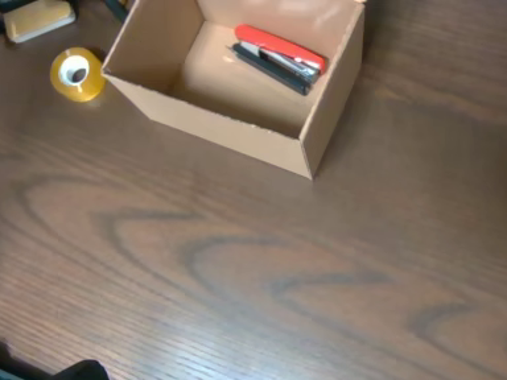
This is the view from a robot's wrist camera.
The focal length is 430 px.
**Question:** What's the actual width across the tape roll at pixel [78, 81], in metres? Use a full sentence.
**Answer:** The real-world width of the tape roll at pixel [78, 81] is close to 0.058 metres.

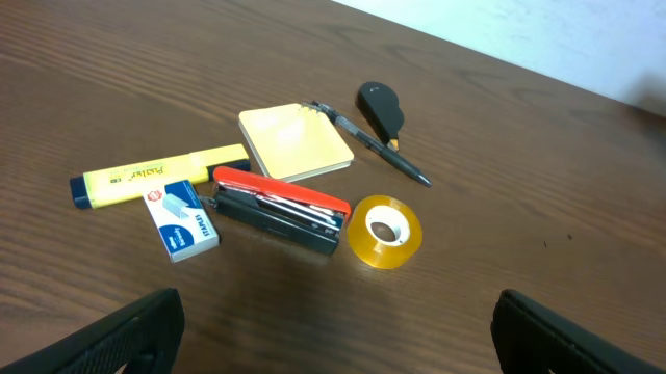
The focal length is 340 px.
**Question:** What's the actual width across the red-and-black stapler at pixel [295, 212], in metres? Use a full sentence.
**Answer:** The real-world width of the red-and-black stapler at pixel [295, 212] is close to 0.038 metres.

